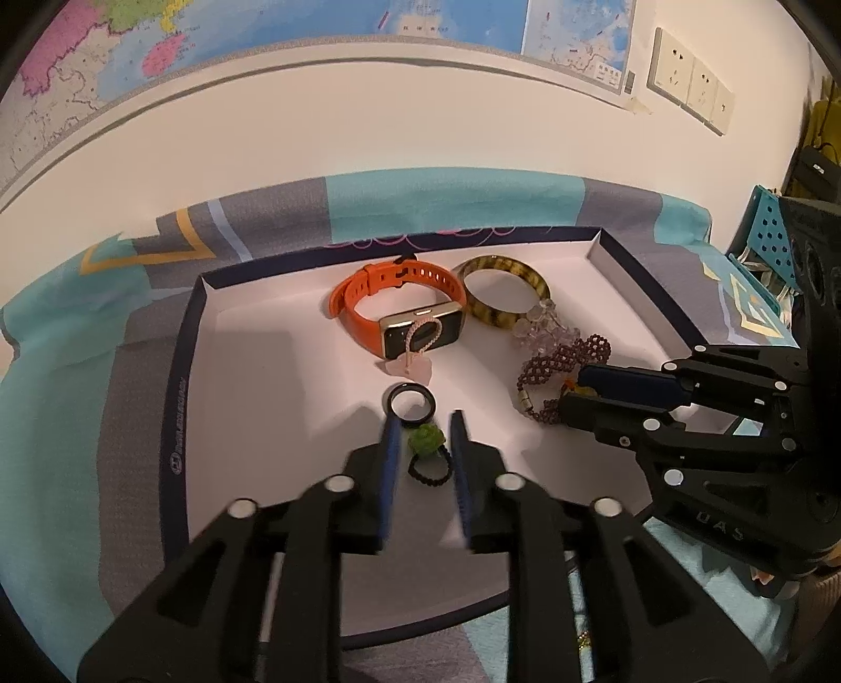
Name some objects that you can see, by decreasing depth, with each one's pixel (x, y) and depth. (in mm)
- yellow tortoiseshell bangle: [502, 319], 180 mm
- pink heart pendant: [417, 368], 154 mm
- orange smartwatch: [385, 338], 151 mm
- green beaded ring: [427, 440], 129 mm

